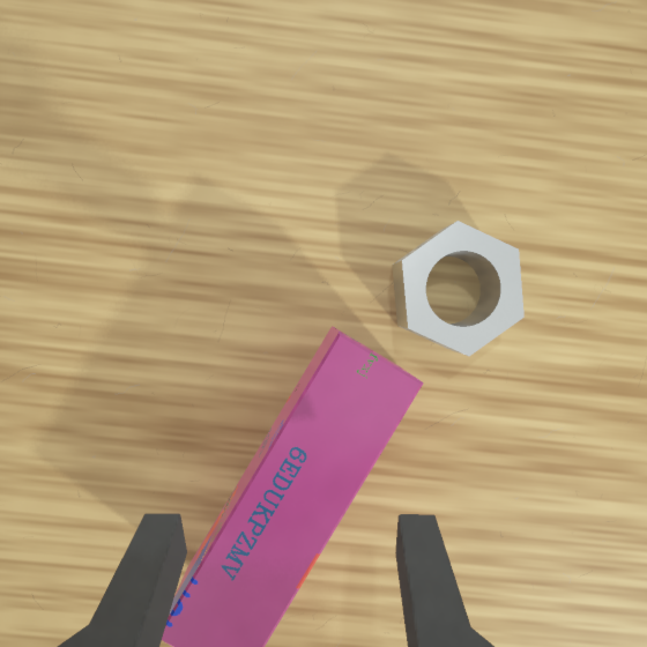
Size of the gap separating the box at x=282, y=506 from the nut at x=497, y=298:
0.5 in
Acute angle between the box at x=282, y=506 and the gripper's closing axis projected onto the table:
59 degrees
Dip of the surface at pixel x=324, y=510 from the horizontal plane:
0 degrees
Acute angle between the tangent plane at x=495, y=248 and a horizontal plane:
0 degrees
